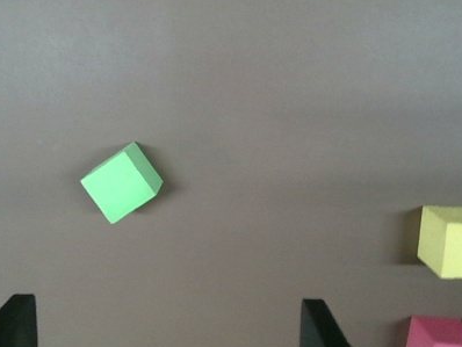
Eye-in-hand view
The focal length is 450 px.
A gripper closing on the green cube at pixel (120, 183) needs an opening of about 7.8 cm.
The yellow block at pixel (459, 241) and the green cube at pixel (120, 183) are 36.5 cm apart.
